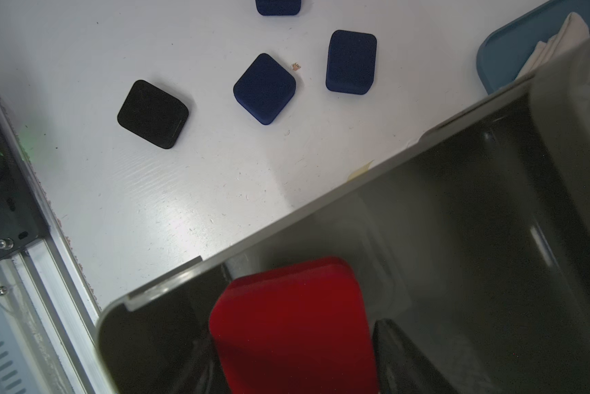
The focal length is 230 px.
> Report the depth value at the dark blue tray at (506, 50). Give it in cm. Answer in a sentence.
Relative to the camera, the dark blue tray sits at a depth of 26.4 centimetres.
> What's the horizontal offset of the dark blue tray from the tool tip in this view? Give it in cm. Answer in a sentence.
In the left-right direction, the dark blue tray is displaced from the claw by 25.4 centimetres to the right.
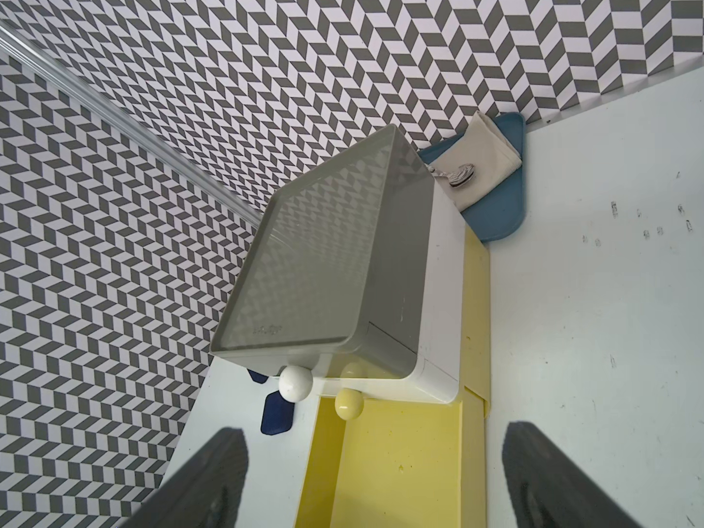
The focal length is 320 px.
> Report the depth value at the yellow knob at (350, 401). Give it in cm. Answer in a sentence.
Relative to the camera, the yellow knob at (350, 401) sits at a depth of 30.4 centimetres.
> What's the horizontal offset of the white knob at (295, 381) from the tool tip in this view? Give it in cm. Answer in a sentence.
In the left-right direction, the white knob at (295, 381) is displaced from the claw by 4.7 centimetres to the left.
